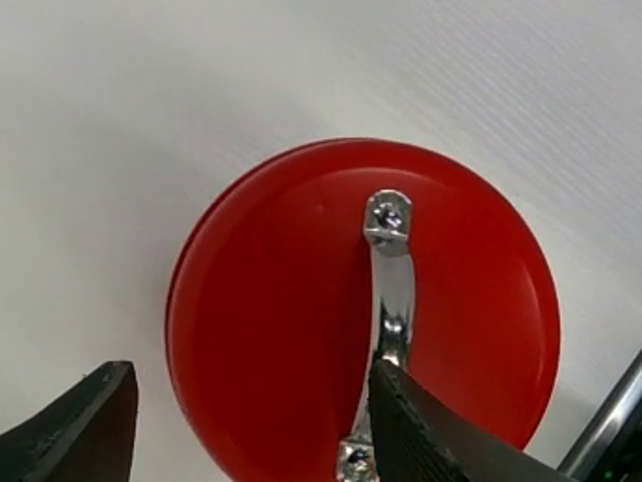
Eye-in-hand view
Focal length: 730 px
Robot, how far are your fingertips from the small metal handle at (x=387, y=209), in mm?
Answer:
63 mm in a straight line.
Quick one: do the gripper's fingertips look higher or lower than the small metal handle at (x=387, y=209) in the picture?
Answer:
In the picture, the gripper's fingertips appear lower than the small metal handle at (x=387, y=209).
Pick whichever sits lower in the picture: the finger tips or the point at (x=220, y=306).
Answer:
The finger tips are lower in the picture.
